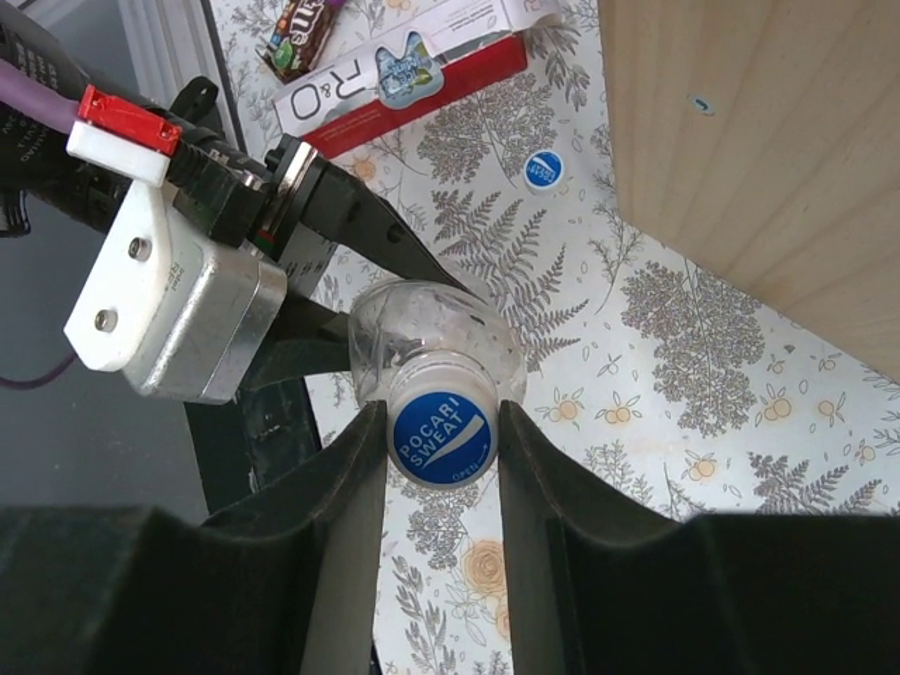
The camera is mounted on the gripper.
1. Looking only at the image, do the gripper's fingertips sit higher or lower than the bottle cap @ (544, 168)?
lower
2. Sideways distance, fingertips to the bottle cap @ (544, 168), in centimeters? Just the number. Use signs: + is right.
+7
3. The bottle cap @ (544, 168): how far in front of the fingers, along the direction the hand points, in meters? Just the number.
0.26
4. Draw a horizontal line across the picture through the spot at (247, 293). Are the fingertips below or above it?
below
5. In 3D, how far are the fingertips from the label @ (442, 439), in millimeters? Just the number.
12
